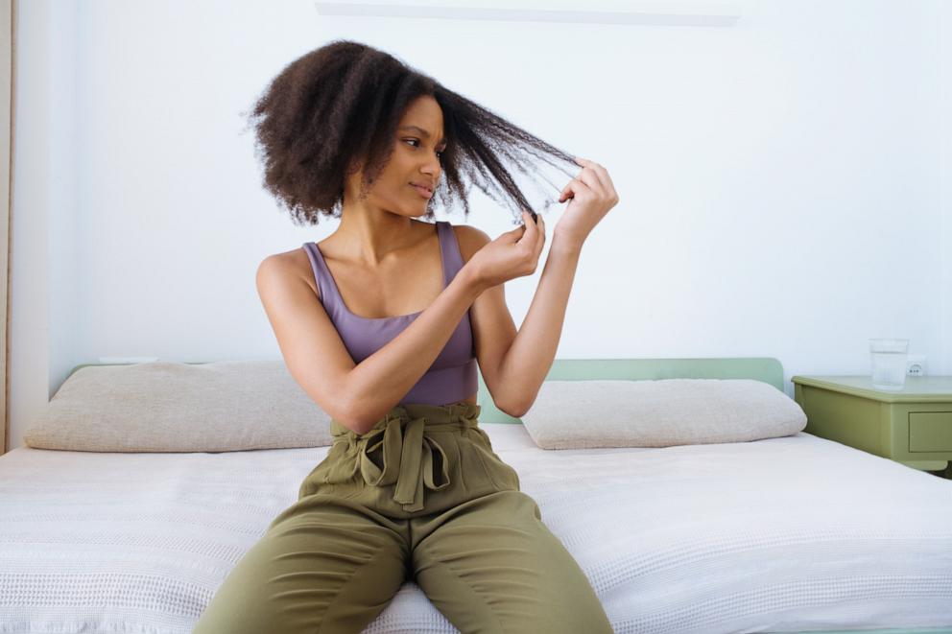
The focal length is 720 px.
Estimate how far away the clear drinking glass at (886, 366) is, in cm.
224.6
